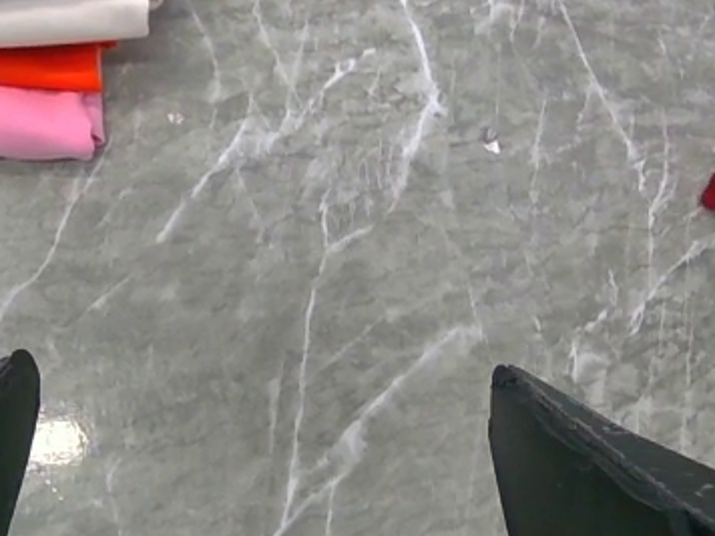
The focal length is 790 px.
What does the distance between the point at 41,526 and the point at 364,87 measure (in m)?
0.274

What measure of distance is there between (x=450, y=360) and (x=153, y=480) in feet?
0.514

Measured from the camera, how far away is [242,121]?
0.402m

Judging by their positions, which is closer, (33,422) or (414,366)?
(33,422)

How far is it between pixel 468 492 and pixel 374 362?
0.251 ft

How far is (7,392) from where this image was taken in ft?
0.422

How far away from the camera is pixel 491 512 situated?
379mm

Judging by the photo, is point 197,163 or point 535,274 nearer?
point 197,163

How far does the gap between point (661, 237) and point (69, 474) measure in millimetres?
348

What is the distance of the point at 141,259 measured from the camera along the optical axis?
0.361 m

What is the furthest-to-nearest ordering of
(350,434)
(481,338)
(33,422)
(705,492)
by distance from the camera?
(481,338), (350,434), (33,422), (705,492)

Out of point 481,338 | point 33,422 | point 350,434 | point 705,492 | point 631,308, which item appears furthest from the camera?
point 631,308

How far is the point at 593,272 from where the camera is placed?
0.445 metres

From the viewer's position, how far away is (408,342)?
1.290 ft

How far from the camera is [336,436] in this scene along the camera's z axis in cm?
36.5

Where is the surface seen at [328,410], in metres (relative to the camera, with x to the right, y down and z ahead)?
(-0.014, 0.067, 0.368)

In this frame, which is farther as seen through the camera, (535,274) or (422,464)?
(535,274)

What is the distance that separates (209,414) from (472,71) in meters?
0.250

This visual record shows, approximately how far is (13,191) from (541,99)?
0.982 ft

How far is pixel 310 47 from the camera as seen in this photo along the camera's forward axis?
0.431 metres

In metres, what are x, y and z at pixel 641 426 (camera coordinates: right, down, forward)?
(0.149, 0.084, 0.423)

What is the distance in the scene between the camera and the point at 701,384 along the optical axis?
445 mm

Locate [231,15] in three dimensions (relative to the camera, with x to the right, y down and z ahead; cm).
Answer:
(-6.8, -13.6, 42.1)
